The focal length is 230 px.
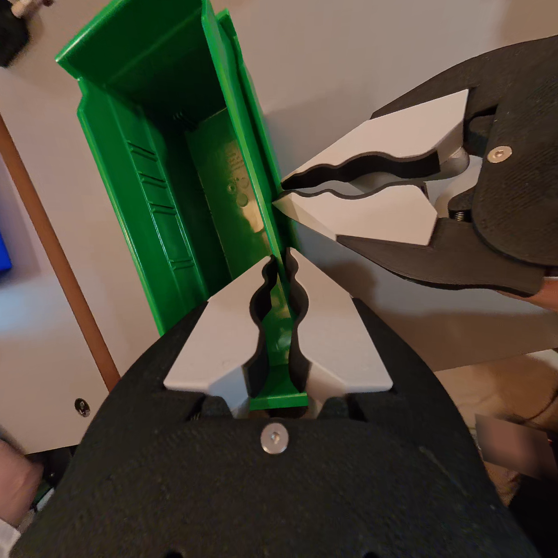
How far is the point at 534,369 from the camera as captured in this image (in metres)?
0.33

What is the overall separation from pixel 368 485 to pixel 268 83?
32.0 cm

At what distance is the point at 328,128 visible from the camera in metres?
0.24

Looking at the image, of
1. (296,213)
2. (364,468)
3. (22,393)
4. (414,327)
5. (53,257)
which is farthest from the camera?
(22,393)

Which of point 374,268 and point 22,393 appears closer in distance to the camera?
point 374,268

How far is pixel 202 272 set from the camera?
8.27 inches

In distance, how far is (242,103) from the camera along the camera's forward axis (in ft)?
0.49

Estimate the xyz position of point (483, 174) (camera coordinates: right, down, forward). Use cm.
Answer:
(7.2, -3.7, 8.2)

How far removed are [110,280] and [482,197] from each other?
0.42 m

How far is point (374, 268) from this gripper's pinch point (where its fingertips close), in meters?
0.14

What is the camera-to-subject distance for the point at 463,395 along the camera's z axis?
342mm

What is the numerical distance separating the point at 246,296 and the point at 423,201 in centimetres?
8.3

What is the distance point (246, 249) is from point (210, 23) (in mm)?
158

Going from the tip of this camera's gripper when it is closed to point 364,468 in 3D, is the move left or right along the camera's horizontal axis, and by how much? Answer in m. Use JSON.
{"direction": "right", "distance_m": 0.017}

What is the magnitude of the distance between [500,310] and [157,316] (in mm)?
306

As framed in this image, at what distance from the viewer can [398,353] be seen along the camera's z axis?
7.3cm

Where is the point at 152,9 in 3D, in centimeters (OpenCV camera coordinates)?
(-7.3, -15.5, 13.4)

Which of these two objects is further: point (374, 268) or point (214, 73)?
point (374, 268)

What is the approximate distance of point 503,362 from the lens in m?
0.33

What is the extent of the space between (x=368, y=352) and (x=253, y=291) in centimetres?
5.0

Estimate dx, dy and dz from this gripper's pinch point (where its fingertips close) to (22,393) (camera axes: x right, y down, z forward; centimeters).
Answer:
(-48.1, 22.9, 28.7)

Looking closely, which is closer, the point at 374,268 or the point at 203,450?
the point at 203,450

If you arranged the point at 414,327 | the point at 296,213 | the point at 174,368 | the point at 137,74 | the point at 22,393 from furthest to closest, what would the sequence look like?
the point at 22,393, the point at 414,327, the point at 137,74, the point at 296,213, the point at 174,368

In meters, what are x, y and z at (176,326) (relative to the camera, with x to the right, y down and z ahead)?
(-0.036, 0.017, 0.083)

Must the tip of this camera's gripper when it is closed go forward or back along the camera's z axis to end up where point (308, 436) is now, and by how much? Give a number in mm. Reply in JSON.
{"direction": "back", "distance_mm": 102}

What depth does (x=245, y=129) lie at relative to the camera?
0.13m

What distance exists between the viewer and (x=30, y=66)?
0.32 m
